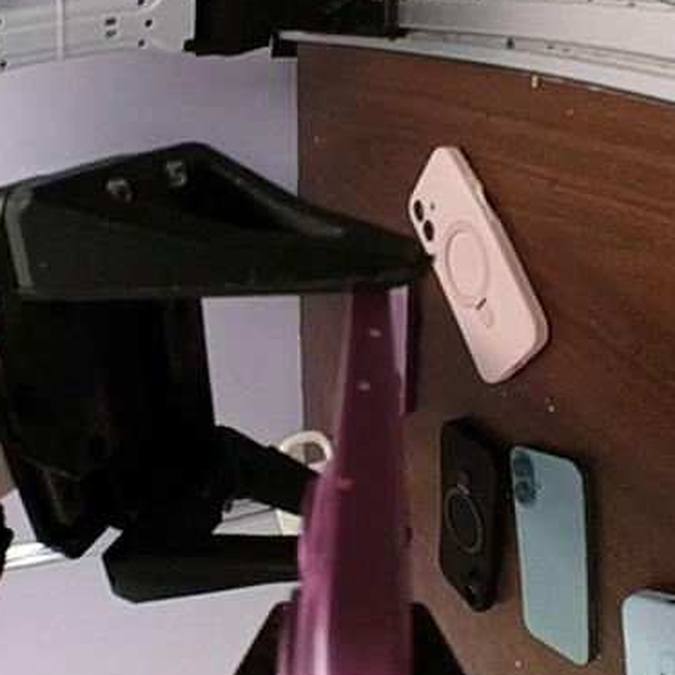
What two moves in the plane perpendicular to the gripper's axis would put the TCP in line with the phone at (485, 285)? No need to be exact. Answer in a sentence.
It's 84 millimetres right and 51 millimetres down.

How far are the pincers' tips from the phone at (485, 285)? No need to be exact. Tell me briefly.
roughly 303 millimetres

